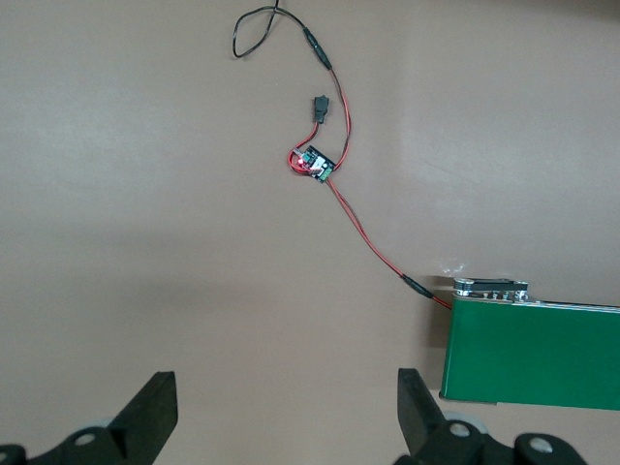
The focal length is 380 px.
how far away is the spot at (492, 176) from the spot at (191, 260)
I need it in cm. Digits only.

48.1

What's the range from the camera to the spot at (100, 390), in cm? Digits only.

60.1

Distance of the spot at (492, 176) from the lens, in cm? Digits only.

57.4

i need the depth for the spot at (482, 314)
I need it in cm. Digits only.

53.2

Range to the spot at (278, 116), in cm? Digits only.

55.7

Give an estimate of the distance between the spot at (571, 216) and the spot at (278, 116). I need it in cm. Digits only.

47.9

Please determine how far apart the spot at (10, 323) and the spot at (482, 314) are. I need it in cm. Digits only.

72.0

Camera-to-spot at (191, 260) range, in cm? Digits only.

57.9

